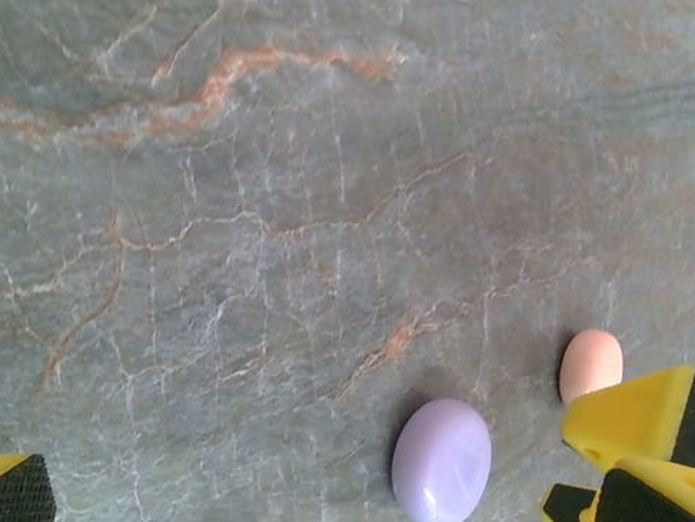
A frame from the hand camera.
**From where this photo was taken, how far away is the surface at [519, 402] (cm)? Digits only.**
28.5

**How far from the camera would you say the round pink case seen at [591, 363] is (cm)? Digits only.**
30.3

**How far is it from the round pink case seen at [591, 363] over to the round purple charging case seen at [442, 464] (cm)? Digits only.**
13.9

**Tell me the distance from the camera to the round purple charging case seen at [442, 464]. (in cm) Digits only.**
20.3

**Of the two, the surface at [100, 321] and the surface at [541, 388], which is closest to the camera?**
surface at [100, 321]

**Find the distance between the surface at [100, 321] and the surface at [519, 402]. (in cm) Digits only.**
21.9

**Quick one: the surface at [315, 60] nearer the lens than the surface at [83, 239]?**
No.

**how far the surface at [200, 95] from the surface at [541, 388]
(in cm) Digits only.**
23.6

